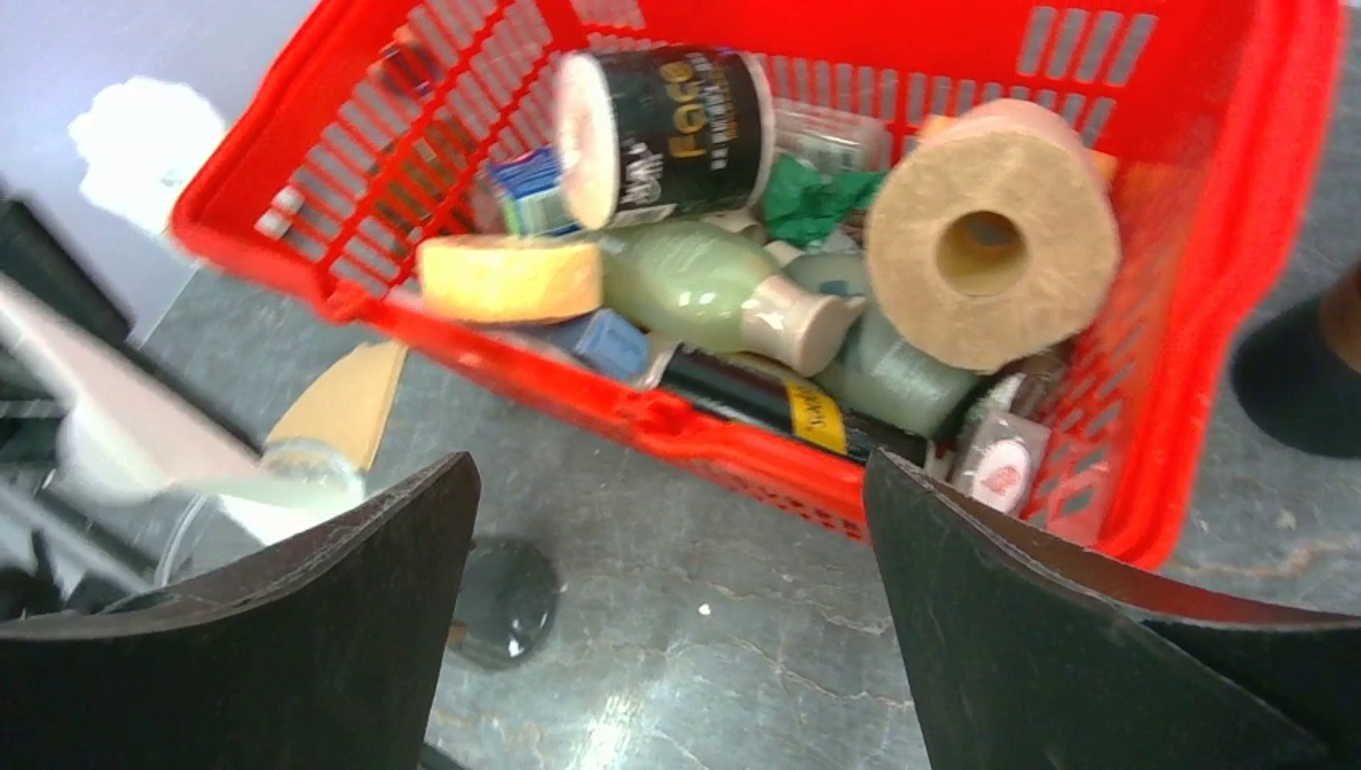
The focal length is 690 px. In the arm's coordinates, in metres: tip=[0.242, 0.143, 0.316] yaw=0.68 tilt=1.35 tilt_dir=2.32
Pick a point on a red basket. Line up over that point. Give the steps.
Red basket: pixel (1146, 89)
Where the gripper would land: (815, 632)
Error right in the image ~ 0.208 m
Error up in the image ~ 0.243 m
Image right, in the arm's axes = (cos(yaw), sin(yaw)) = (cos(0.68), sin(0.68)) = (0.778, 0.629)
Image up, in the arm's axes = (-sin(yaw), cos(yaw)) = (-0.629, 0.778)
Move = error right * image right + error up * image up = 0.208 * (0.778, 0.629) + 0.243 * (-0.629, 0.778) = (0.009, 0.320) m
Target = tip + move = (0.242, 0.143) + (0.009, 0.320) = (0.251, 0.463) m
Length of the move = sqrt(0.009**2 + 0.320**2) = 0.320 m
Already lined up (within 0.02 m)? 0.320 >= 0.02, so no
